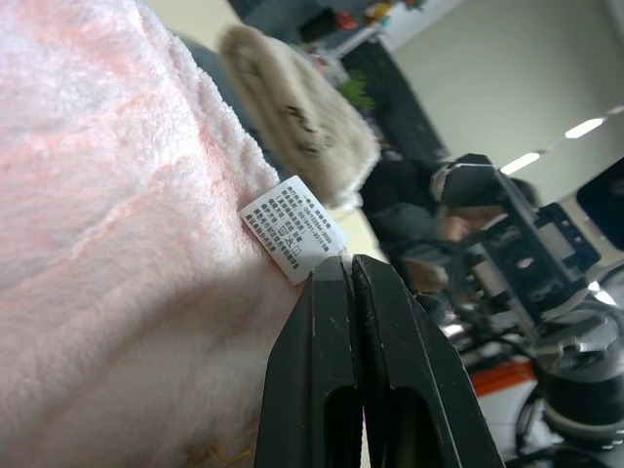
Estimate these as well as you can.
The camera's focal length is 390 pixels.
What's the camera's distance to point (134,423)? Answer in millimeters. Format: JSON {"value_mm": 66}
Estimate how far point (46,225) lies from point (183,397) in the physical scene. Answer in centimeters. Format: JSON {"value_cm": 4}
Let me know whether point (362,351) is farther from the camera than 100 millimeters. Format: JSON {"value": false}
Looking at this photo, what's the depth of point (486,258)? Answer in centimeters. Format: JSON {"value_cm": 20}
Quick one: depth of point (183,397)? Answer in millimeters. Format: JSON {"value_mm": 72}
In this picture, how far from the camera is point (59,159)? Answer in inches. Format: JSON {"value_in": 3}
